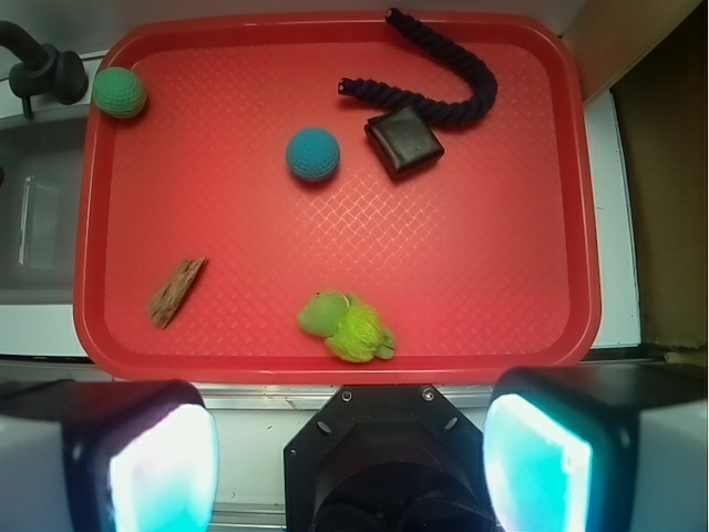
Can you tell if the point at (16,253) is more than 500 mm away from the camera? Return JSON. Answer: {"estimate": false}
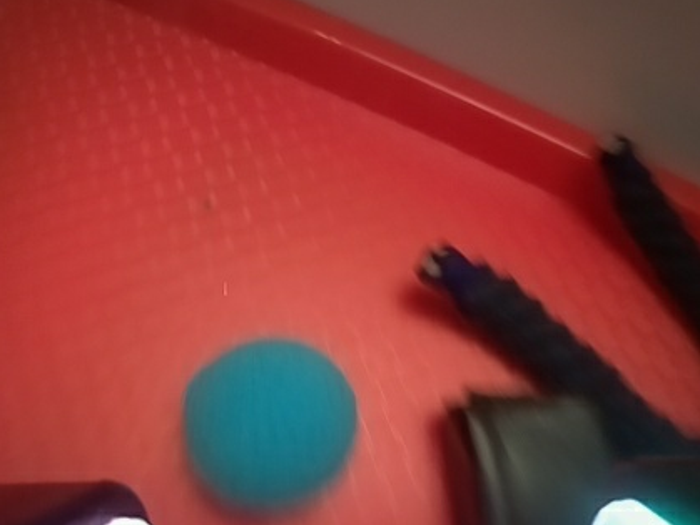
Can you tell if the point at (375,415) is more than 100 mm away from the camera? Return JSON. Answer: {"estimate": true}
